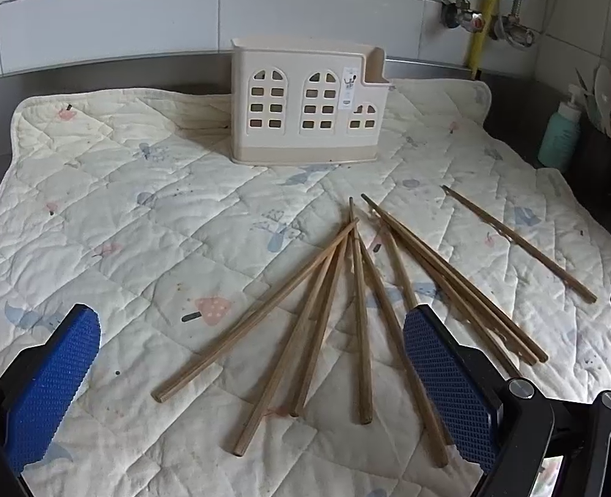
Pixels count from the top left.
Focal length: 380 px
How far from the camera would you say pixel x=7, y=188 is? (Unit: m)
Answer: I'd say 0.343m.
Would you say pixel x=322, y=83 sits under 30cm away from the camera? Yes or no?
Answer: No.
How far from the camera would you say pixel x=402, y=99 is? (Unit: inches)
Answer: It's roughly 22.0in from the lens.
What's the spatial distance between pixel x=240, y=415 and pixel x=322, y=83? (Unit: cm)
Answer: I'd say 34.5cm.
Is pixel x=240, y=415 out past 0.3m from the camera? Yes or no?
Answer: No.
